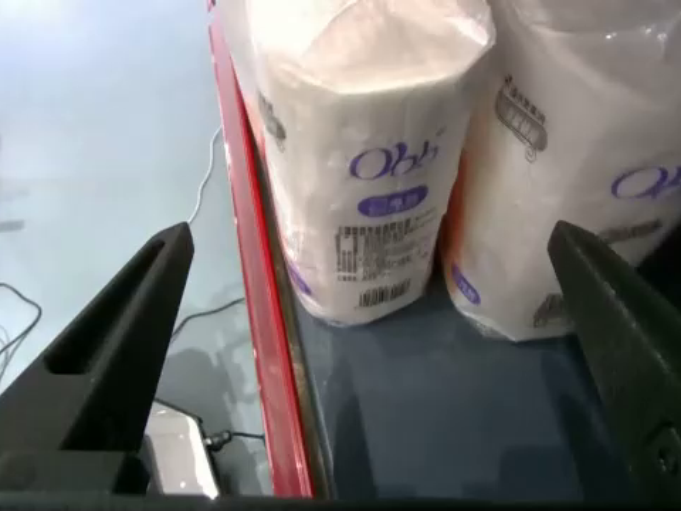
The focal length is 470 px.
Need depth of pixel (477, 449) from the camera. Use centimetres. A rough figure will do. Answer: It's about 22 centimetres away.
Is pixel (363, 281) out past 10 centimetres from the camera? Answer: Yes
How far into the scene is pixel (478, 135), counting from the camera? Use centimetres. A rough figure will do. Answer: About 18 centimetres.
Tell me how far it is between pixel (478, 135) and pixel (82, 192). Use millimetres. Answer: It comes to 1456 millimetres.
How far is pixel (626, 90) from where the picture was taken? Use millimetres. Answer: I'd say 117 millimetres.
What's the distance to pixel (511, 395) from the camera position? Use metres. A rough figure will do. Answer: Somewhere near 0.23 metres.
